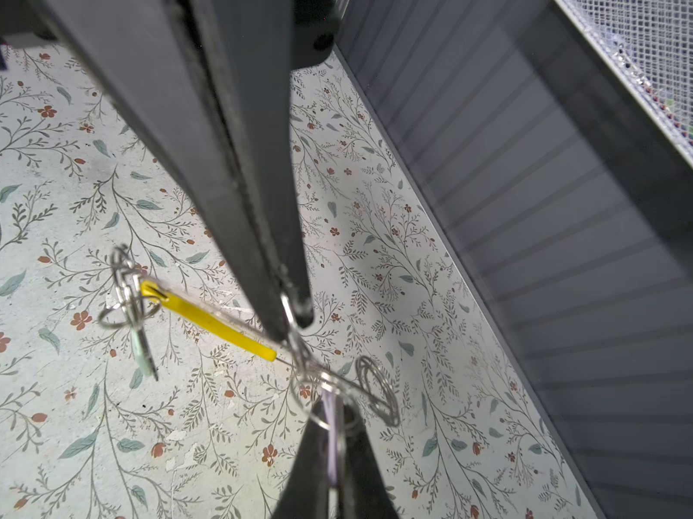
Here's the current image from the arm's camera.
depth from camera for pixel (232, 362)
In cm, please. Just the number.
Answer: 35.9
Need depth of the key seen at (332, 444) from the camera. In cm, please. Just the number.
Answer: 7.4
Quick one: depth of the floral worktop seen at (49, 427)? In cm, please. Just the number.
Answer: 26.7
Do you think pixel (362, 104) or pixel (141, 382) is closer to the camera?
Answer: pixel (141, 382)
Of pixel (272, 249) and pixel (454, 156), which has the smaller depth?
Answer: pixel (272, 249)
